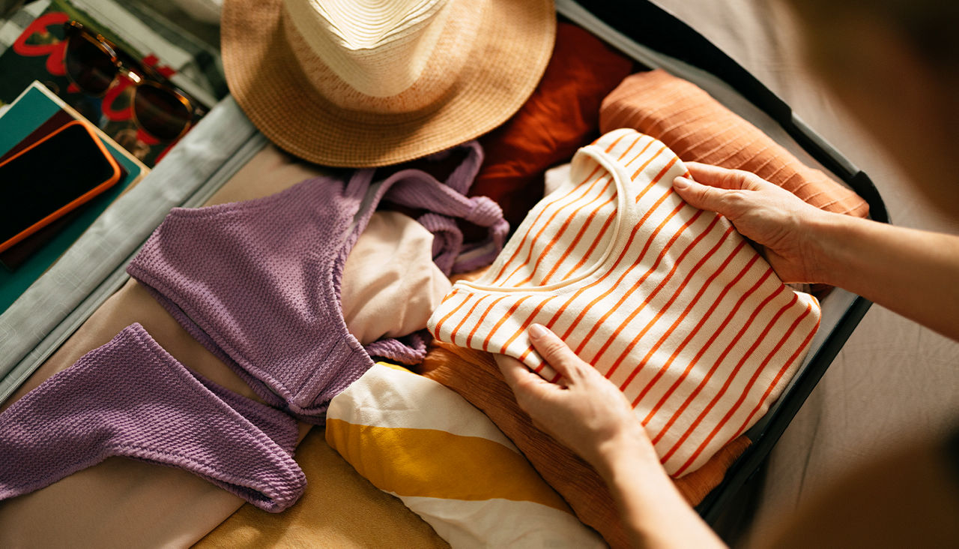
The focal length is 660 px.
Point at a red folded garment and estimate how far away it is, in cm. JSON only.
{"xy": [550, 121], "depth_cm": 60.7}
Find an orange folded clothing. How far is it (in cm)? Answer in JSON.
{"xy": [716, 137], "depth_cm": 53.9}
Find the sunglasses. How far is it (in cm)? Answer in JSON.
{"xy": [144, 79], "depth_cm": 60.6}
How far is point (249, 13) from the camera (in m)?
0.598
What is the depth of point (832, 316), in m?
0.502
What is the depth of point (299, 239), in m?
0.535
